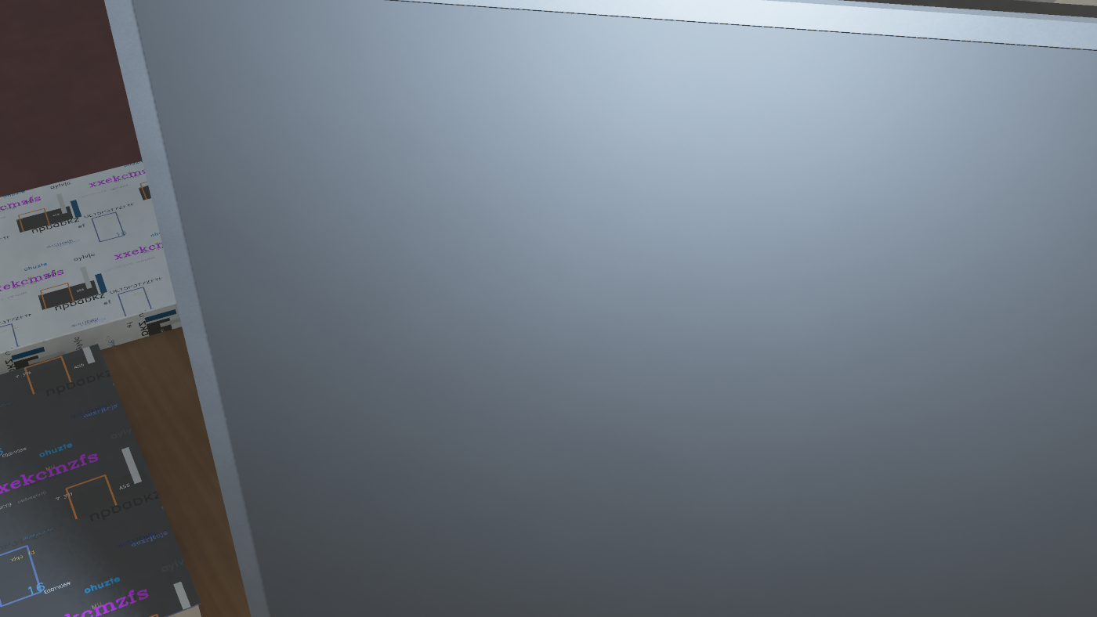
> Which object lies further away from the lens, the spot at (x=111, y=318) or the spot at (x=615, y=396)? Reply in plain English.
From the camera's viewpoint, the farther of the spot at (x=111, y=318) and the spot at (x=615, y=396) is the spot at (x=111, y=318).
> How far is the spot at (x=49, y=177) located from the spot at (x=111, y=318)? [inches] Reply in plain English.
The segment joining the spot at (x=49, y=177) and the spot at (x=111, y=318) has a length of 47.5 in.
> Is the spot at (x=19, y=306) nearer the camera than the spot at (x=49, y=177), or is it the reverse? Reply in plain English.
Measured from the camera, the closer of the spot at (x=19, y=306) and the spot at (x=49, y=177) is the spot at (x=19, y=306).
